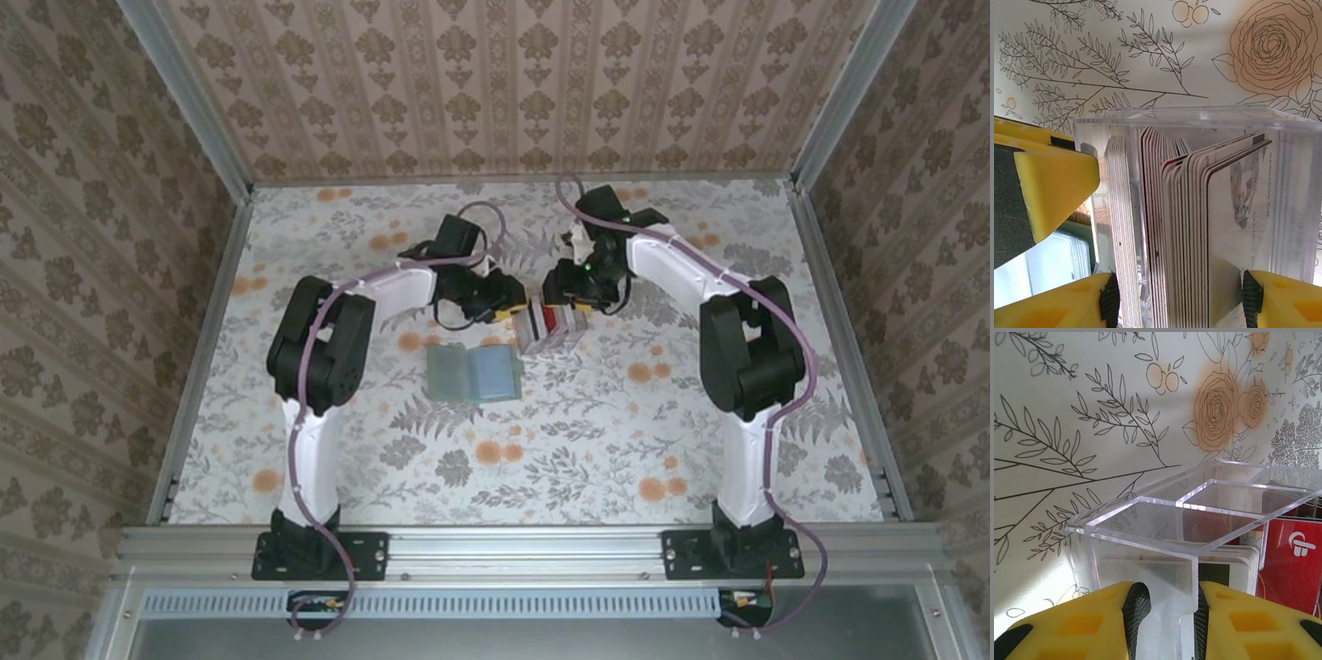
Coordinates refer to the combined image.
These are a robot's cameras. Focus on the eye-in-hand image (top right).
Getting the fingertips onto the credit cards near (x=1189, y=242) requires moving 0.3 centimetres to the right, 1.6 centimetres up and 0.1 centimetres forward.
